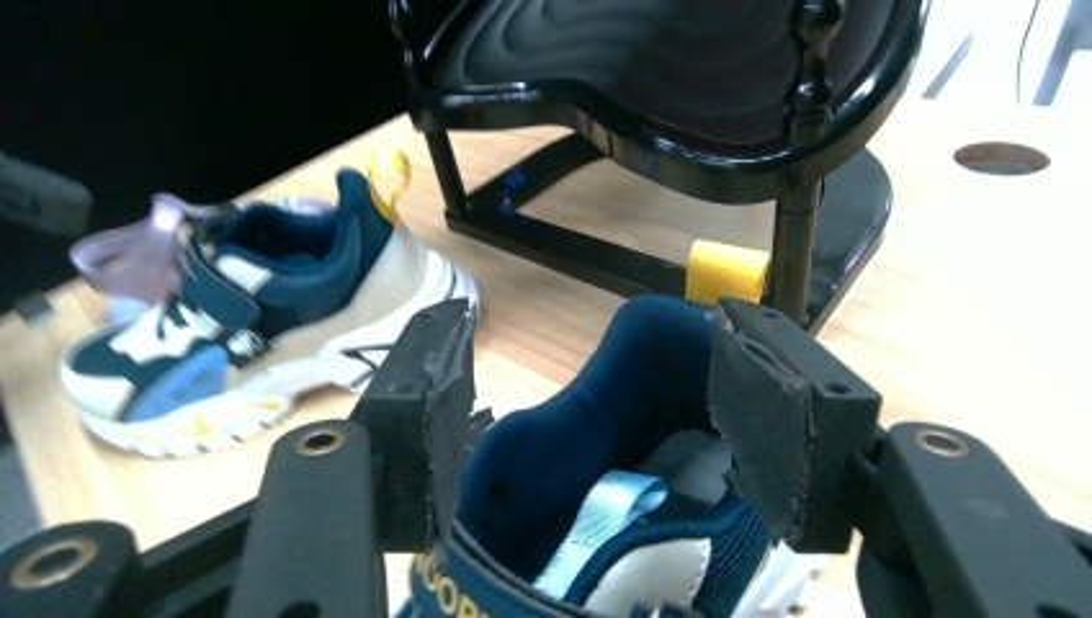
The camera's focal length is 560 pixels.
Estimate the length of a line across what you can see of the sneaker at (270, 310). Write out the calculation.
Physical span ≈ 19.4 cm
Endpoints: (70, 395), (422, 247)
Span in pixels = √((422 − 70)² + (395 − 247)²) = 382 px
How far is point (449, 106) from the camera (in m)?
0.312
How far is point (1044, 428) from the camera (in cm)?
21.6
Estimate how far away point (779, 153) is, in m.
0.207
